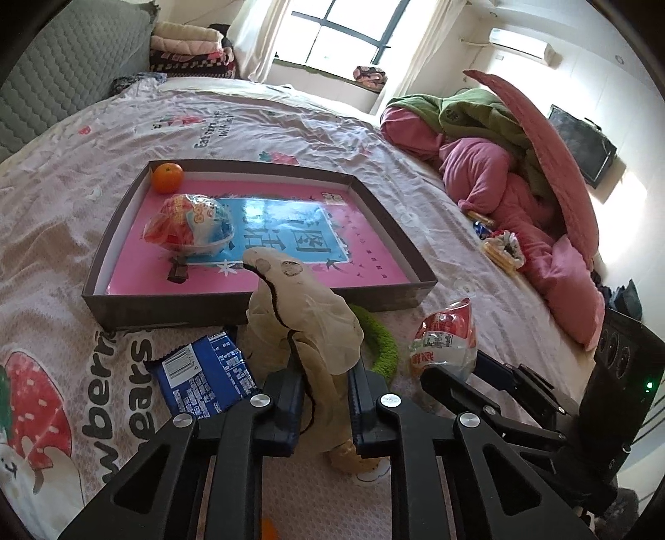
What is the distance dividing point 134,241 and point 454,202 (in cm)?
74.4

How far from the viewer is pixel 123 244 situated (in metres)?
0.181

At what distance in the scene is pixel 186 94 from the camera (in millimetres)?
573

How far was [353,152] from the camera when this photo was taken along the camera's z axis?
1.810ft

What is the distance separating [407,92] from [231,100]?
8.677 feet

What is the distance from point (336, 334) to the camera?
0.335ft

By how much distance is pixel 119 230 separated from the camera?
175 mm

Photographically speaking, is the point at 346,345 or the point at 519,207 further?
the point at 519,207

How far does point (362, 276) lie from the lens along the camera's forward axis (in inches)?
9.94

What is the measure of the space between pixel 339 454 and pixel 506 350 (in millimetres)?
259

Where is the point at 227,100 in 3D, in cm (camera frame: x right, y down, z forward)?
(-30.9, -56.7, 59.3)

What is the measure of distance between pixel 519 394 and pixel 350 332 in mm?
161

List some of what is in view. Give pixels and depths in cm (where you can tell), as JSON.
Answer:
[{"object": "dark screen", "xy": [582, 145]}, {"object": "air conditioner", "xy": [519, 42]}, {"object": "pale pink sheet", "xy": [290, 124], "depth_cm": 56.7}, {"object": "large dark-framed window", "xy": [344, 33]}]

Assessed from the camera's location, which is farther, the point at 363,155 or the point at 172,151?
the point at 363,155

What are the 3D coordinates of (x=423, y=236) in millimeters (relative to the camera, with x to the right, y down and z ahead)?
(139, -70, 353)

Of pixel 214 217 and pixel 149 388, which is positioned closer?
pixel 149 388

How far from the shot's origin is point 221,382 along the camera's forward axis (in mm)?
115

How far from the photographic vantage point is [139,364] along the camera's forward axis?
0.420 ft
